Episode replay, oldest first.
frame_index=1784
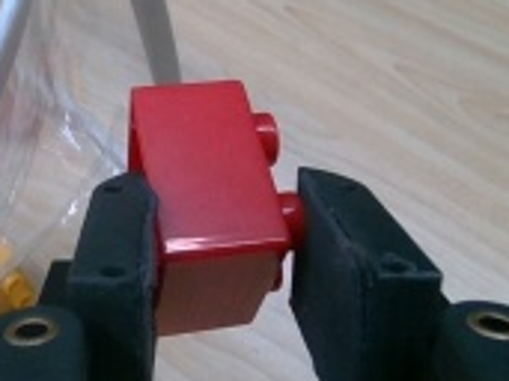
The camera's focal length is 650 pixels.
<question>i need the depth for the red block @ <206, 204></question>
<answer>9.8 centimetres</answer>
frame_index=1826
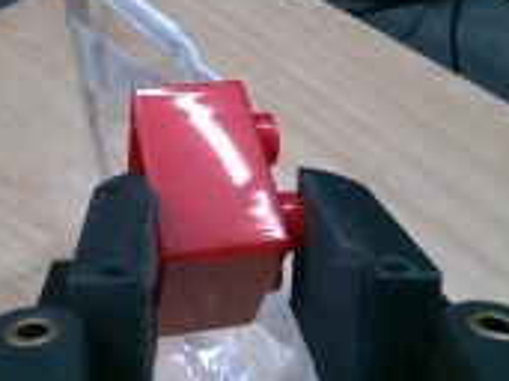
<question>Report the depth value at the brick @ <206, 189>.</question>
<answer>10.4 centimetres</answer>
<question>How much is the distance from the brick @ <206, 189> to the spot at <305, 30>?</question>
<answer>51.1 centimetres</answer>
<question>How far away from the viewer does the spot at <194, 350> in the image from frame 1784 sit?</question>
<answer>26.9 centimetres</answer>
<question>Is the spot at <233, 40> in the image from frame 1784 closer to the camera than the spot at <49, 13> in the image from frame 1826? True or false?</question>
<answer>true</answer>
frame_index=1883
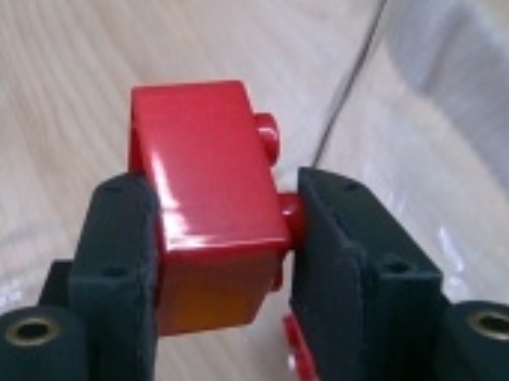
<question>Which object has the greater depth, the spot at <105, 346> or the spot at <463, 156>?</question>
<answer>the spot at <463, 156></answer>
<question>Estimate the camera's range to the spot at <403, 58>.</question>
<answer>16.7 centimetres</answer>
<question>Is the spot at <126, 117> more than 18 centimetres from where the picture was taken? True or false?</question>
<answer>true</answer>
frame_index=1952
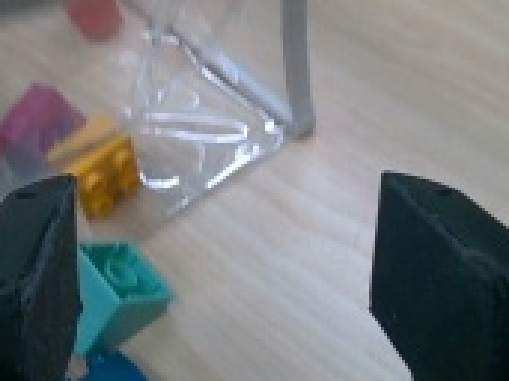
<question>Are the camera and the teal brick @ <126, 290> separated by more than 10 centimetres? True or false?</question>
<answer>true</answer>
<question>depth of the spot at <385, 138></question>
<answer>30.3 centimetres</answer>
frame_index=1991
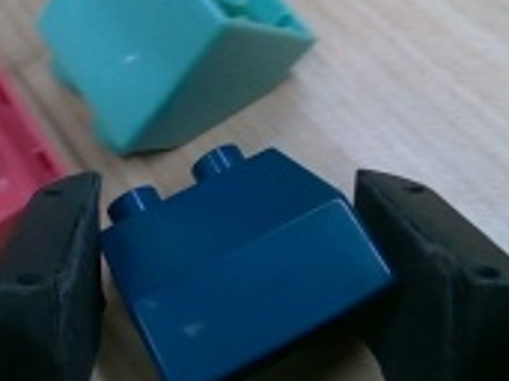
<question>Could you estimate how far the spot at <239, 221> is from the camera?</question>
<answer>8.3 centimetres</answer>
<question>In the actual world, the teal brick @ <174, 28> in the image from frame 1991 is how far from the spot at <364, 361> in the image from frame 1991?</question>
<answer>6.2 centimetres</answer>
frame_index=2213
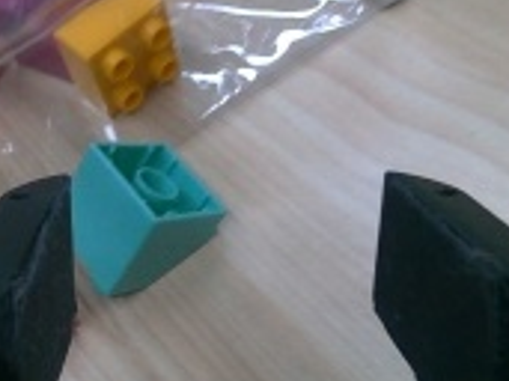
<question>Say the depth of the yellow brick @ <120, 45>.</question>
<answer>19.1 centimetres</answer>
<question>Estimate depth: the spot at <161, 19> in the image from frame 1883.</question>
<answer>35.8 centimetres</answer>
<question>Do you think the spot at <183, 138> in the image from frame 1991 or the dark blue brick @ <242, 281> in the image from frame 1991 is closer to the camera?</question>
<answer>the dark blue brick @ <242, 281> in the image from frame 1991</answer>
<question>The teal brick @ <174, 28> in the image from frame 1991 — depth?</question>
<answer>9.8 centimetres</answer>
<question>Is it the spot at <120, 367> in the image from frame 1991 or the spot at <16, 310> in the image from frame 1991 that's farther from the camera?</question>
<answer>the spot at <120, 367> in the image from frame 1991</answer>
